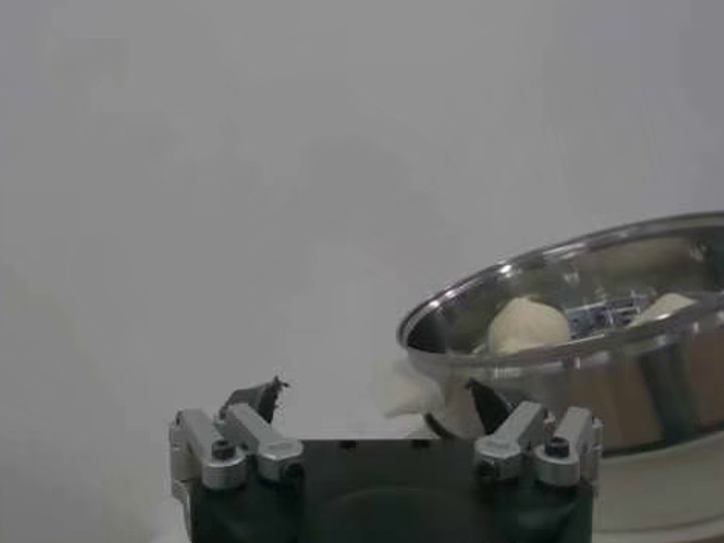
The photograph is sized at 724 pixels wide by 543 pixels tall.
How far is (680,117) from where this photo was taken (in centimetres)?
74.6

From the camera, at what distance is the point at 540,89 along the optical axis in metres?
0.712

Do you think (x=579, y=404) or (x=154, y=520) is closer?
(x=579, y=404)

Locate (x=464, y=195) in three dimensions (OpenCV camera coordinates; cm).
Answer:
(14.2, -10.6, 71.2)

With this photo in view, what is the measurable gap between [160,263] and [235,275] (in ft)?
0.327

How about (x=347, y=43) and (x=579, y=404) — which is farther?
(x=347, y=43)

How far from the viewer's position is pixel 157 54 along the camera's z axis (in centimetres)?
63.6

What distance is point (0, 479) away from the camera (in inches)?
26.17

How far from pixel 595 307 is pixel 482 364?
21.8 cm

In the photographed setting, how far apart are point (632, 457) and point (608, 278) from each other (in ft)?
0.754

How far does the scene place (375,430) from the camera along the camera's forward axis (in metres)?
0.738

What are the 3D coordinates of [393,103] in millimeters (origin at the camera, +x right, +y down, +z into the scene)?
(42, -228, 687)

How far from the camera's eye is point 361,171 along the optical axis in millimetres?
690

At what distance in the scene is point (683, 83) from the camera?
0.742 metres

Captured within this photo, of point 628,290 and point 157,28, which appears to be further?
point 157,28

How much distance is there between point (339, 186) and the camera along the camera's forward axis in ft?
2.259

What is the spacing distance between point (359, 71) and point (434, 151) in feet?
0.483
